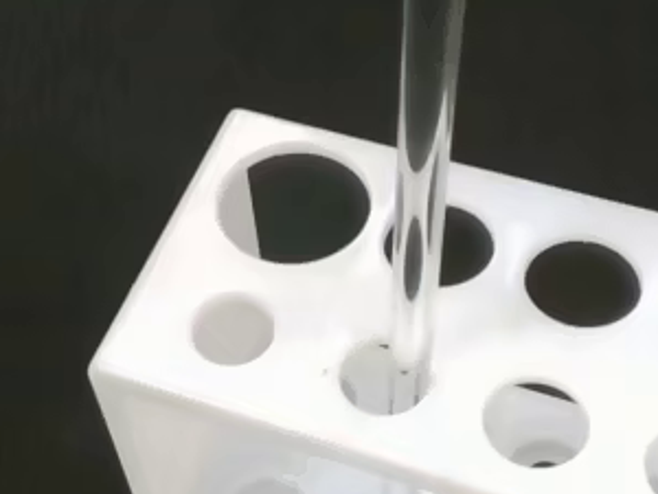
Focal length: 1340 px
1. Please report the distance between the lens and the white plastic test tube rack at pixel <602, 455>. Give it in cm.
24.1 centimetres
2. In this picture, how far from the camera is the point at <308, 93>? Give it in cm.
41.4 centimetres
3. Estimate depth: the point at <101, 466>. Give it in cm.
34.0 centimetres
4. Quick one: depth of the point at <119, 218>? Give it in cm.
38.9 centimetres
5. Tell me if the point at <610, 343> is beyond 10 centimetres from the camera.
yep
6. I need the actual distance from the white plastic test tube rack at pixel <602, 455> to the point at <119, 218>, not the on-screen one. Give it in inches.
7.5 inches
